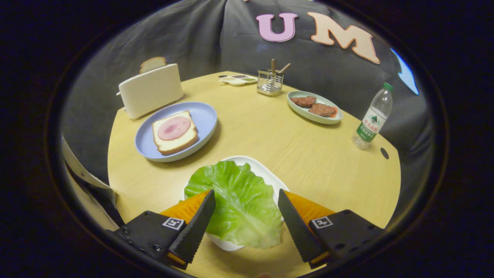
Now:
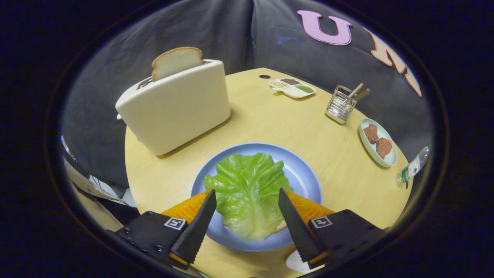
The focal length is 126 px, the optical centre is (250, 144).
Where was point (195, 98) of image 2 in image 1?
[161, 84]
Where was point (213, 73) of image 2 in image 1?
[170, 71]
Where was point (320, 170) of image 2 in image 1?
[233, 120]
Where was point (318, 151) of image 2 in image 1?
[236, 111]
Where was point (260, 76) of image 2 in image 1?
[219, 76]
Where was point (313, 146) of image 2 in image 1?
[233, 108]
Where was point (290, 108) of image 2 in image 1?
[231, 93]
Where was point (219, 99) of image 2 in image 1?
[174, 85]
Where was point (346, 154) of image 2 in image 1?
[266, 113]
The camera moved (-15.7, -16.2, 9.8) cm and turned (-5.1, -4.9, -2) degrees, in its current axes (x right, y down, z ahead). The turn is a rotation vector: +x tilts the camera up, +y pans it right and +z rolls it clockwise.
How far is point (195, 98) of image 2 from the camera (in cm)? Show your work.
Same point in image 1: (161, 84)
Lens distortion: too large to triangulate
Depth by eye ≈ 18.9 cm
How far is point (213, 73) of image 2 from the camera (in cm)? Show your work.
Same point in image 1: (170, 71)
Lens distortion: too large to triangulate
Depth by eye ≈ 17.4 cm
